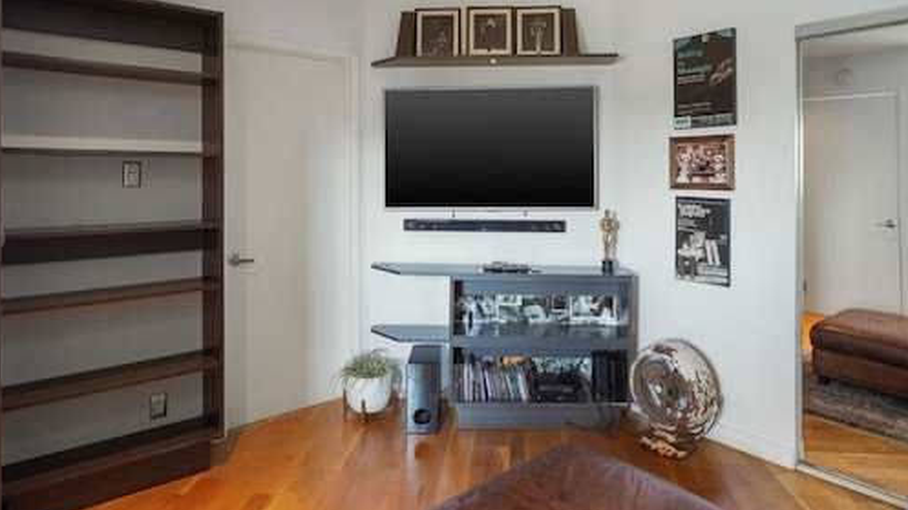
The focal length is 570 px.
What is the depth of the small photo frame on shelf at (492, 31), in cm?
329.3
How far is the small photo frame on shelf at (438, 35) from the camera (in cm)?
332.0
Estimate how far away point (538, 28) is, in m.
3.28
